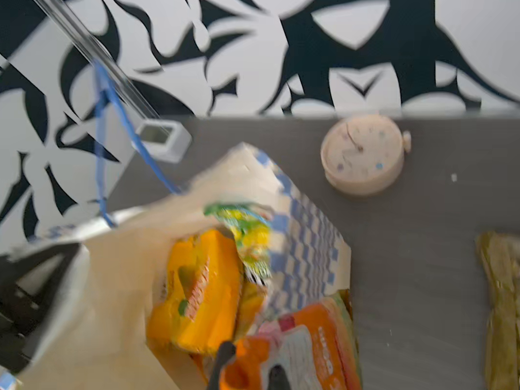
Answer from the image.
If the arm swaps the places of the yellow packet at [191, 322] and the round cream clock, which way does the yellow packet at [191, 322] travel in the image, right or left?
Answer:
Right
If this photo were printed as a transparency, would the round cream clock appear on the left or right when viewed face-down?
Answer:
Left
